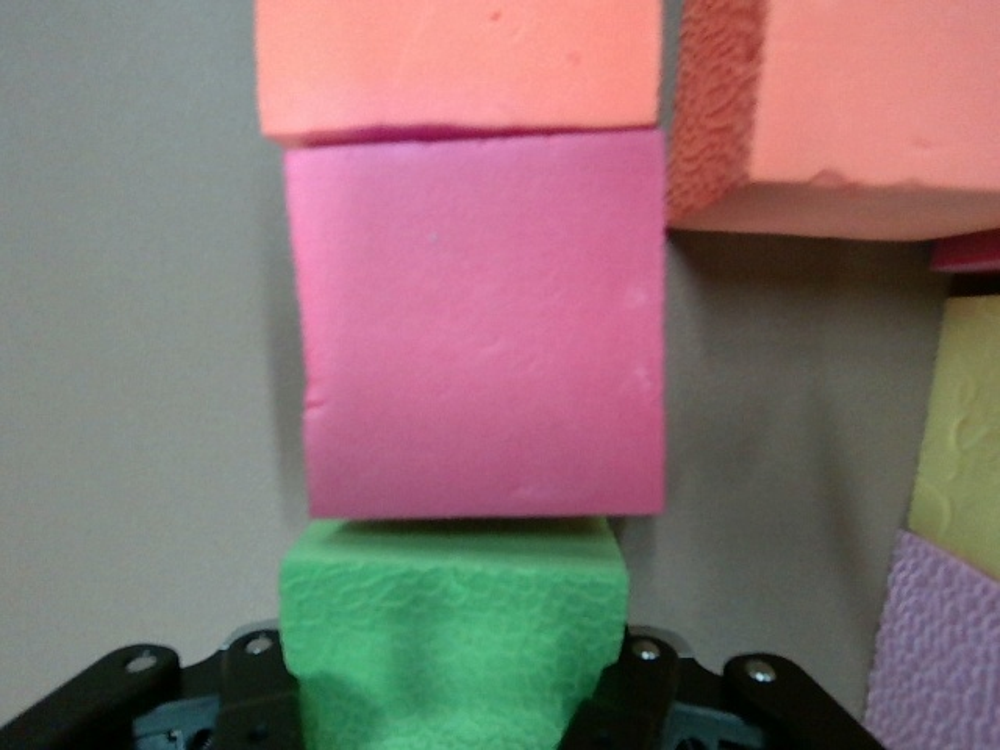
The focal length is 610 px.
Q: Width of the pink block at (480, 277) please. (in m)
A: The pink block at (480, 277) is approximately 0.056 m in width.
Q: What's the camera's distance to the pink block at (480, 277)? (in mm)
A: The z-distance from the camera to the pink block at (480, 277) is 94 mm.
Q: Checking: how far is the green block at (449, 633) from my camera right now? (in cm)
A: From where the picture was taken, the green block at (449, 633) is about 9.8 cm away.
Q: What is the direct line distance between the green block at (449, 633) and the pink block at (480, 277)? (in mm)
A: A string stretched from the green block at (449, 633) to the pink block at (480, 277) would measure 57 mm.
